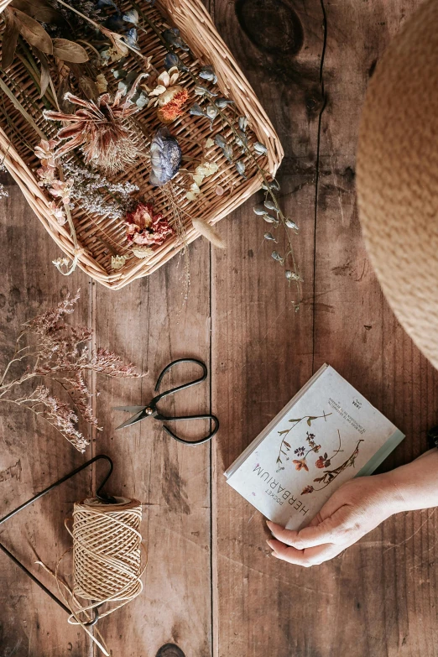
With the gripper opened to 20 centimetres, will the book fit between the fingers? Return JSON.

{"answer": true}

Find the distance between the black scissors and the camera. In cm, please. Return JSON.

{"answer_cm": 85.9}

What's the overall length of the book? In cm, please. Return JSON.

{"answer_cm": 17.4}

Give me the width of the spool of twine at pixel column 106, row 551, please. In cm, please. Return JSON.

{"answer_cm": 7.1}

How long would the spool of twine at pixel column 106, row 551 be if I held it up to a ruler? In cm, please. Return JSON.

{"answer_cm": 11.6}

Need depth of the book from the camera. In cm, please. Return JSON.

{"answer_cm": 86.1}

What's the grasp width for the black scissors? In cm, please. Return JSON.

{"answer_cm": 8.1}

